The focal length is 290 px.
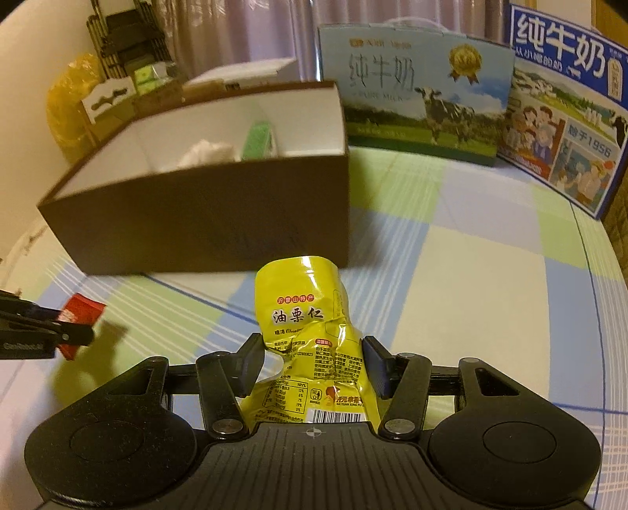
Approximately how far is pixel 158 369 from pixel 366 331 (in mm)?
176

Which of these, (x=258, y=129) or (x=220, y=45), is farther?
(x=220, y=45)

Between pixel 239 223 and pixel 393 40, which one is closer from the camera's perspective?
pixel 239 223

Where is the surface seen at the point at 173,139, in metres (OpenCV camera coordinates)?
(-0.230, -0.217, 0.408)

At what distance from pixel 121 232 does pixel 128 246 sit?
0.019m

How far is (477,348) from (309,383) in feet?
0.528

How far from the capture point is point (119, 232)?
24.2cm

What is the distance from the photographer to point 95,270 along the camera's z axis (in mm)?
292

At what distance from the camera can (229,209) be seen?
0.729 feet

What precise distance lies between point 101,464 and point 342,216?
21.5cm

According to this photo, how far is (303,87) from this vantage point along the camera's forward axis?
1.149ft

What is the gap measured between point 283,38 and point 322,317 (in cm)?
153.1

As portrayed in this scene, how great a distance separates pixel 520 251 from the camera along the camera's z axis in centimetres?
26.7

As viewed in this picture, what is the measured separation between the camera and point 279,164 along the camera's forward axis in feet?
0.626

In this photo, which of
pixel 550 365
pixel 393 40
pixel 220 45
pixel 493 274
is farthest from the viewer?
pixel 220 45

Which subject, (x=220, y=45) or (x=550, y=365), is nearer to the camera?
(x=550, y=365)

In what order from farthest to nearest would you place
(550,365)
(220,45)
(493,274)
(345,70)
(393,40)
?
(220,45)
(345,70)
(393,40)
(493,274)
(550,365)

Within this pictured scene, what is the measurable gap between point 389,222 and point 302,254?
4.47 inches

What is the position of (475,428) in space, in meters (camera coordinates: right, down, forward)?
(0.036, 0.035, 0.052)

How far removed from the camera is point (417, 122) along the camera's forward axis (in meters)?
0.372

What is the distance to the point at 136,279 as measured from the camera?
0.290 meters

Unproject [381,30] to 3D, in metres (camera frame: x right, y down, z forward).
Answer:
(0.088, -0.316, 0.281)

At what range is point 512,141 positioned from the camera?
36.4 centimetres
